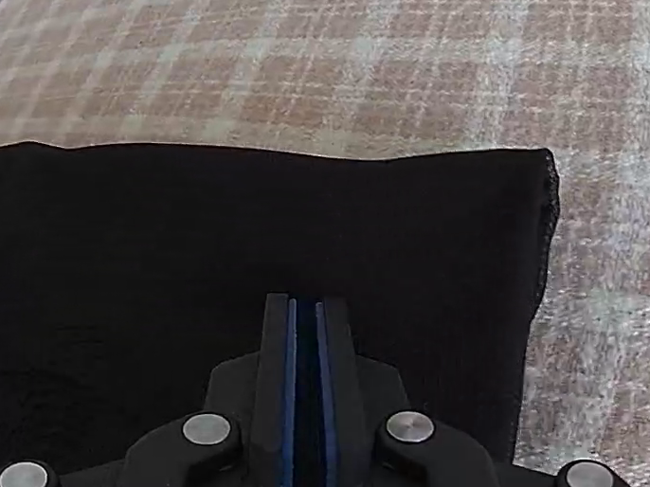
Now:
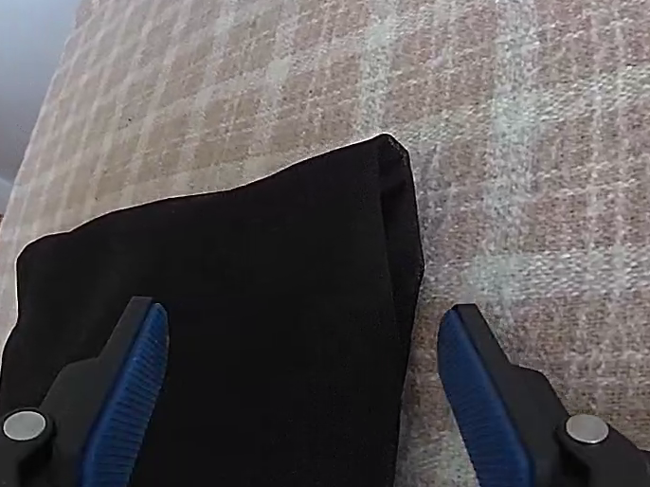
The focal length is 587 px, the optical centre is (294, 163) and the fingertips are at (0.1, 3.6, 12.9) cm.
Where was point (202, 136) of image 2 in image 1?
[254, 88]
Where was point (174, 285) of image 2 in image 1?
[243, 240]
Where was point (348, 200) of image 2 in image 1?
[515, 207]
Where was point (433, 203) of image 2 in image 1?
[554, 230]
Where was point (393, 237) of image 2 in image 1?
[539, 253]
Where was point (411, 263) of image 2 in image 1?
[547, 282]
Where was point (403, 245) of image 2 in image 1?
[539, 264]
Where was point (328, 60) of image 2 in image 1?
[436, 57]
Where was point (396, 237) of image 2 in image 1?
[539, 254]
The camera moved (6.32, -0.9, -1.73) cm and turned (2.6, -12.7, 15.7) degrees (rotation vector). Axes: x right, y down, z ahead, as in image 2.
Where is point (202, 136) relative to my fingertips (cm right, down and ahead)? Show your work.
Match in image 1: (254, 88)
Lens distortion: small
Corrected for the turn = (254, 88) rotated by (-2.6, 12.7, -15.7) degrees = (368, 110)
Shift in x = 368 - 202 = 166 px
Pixels from centre = 368 - 294 = 74 px
Depth = (focal length · move right - pixels from centre · move ahead) / shift = (587 · 6.32 - 74 · (-1.73)) / 166 = (3709.84 - (-128.02)) / 166 = 3837.86 / 166 = 23.1 cm
Right of the camera = (x - centre x) · depth / focal length = (202 - 294) · 23.1 / 587 = -3.6 cm
Down from the camera = (y - centre y) · depth / focal length = (136 - 163) · 23.1 / 587 = -1.1 cm
Offset = (right, down, depth) - fingertips = (-3.6, -1.1, 23.1) - (0.1, 3.6, 12.9) = (-3.7, -4.7, 10.2) cm
Would closing now pinch that exact spot? no
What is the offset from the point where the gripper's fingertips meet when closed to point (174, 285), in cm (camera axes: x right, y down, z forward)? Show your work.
Match in image 1: (243, 240)
Lens distortion: small
Corrected for the turn = (243, 240) rotated by (-2.6, 12.7, -15.7) degrees = (399, 261)
Shift in x = 399 - 174 = 225 px
Pixels from centre = 399 - 294 = 105 px
Depth = (focal length · move right - pixels from centre · move ahead) / shift = (587 · 6.32 - 105 · (-1.73)) / 225 = (3709.84 - (-181.65)) / 225 = 3891.49 / 225 = 17.3 cm
Right of the camera = (x - centre x) · depth / focal length = (174 - 294) · 17.3 / 587 = -3.5 cm
Down from the camera = (y - centre y) · depth / focal length = (285 - 163) · 17.3 / 587 = 3.6 cm
Offset = (right, down, depth) - fingertips = (-3.5, 3.6, 17.3) - (0.1, 3.6, 12.9) = (-3.6, 0.0, 4.4) cm
Would closing now pinch that exact spot? no
